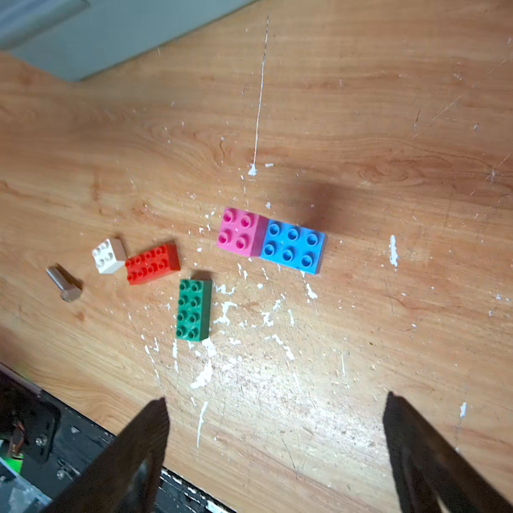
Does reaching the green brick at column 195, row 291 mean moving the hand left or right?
It's left for the green brick at column 195, row 291.
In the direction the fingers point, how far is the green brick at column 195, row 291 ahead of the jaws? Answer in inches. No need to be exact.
About 8 inches, forward only.
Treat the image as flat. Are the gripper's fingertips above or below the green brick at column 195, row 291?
The gripper's fingertips appear below the green brick at column 195, row 291 in the image.
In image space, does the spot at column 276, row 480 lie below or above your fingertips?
The spot at column 276, row 480 appears below the fingertips in the image.
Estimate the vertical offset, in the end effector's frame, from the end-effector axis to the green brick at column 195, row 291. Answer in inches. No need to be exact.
It's 4 inches down.
